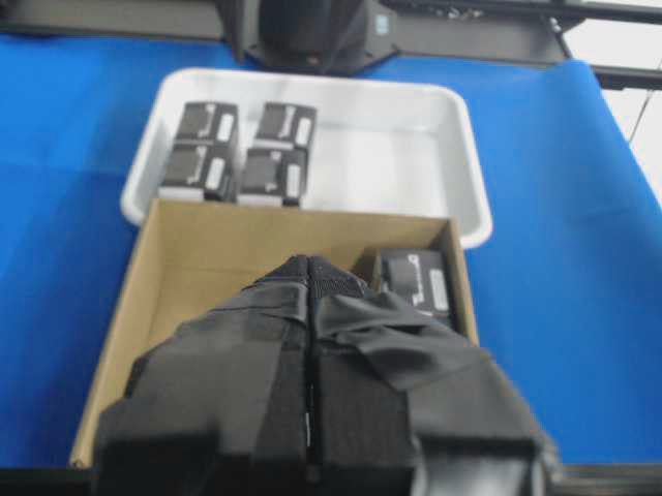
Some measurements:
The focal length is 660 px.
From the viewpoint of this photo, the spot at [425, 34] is 81.7 cm away.
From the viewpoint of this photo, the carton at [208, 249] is 50.7 cm away.
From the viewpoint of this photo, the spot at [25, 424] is 41.2 cm away.
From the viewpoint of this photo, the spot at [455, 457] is 7.1 cm away.
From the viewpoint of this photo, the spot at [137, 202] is 52.8 cm away.
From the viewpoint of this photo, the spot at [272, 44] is 73.6 cm away.
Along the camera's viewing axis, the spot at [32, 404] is 42.2 cm out.
